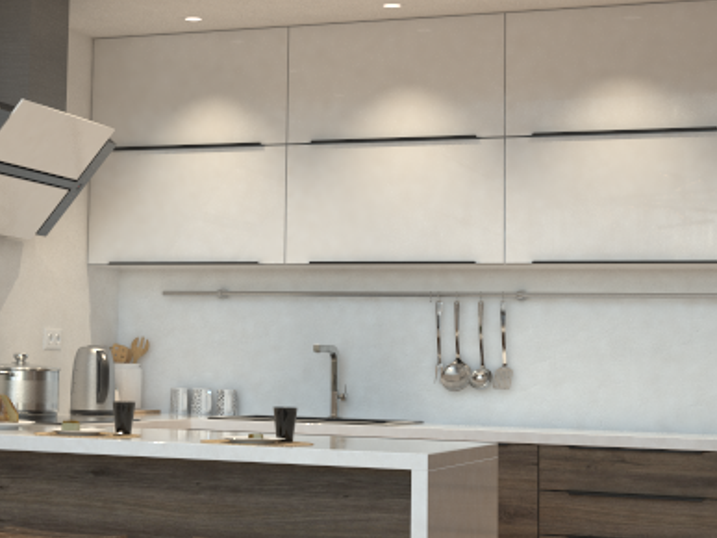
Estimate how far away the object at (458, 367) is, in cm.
639.0
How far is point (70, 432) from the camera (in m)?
4.593
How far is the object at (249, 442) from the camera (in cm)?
439.1
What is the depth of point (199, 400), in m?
6.731
